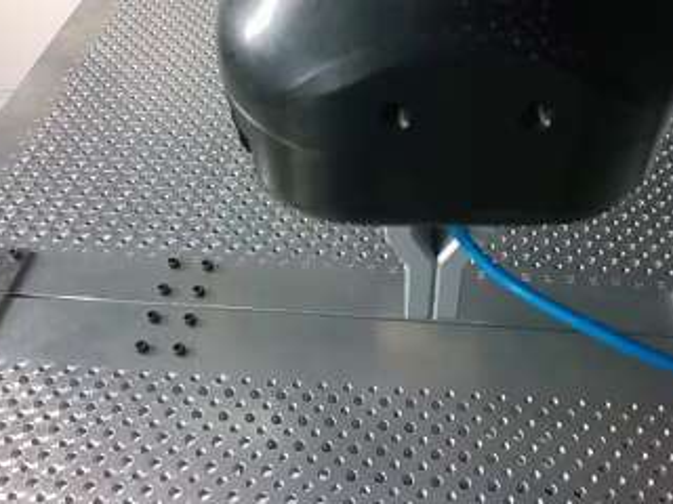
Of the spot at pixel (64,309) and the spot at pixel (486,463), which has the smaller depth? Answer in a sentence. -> In the depth comparison of the spot at pixel (64,309) and the spot at pixel (486,463), the closer one is the spot at pixel (486,463).
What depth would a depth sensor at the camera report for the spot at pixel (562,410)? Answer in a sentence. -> Measured from the camera, the spot at pixel (562,410) is 47.5 cm away.
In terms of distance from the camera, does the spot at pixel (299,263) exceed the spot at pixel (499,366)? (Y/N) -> Y.
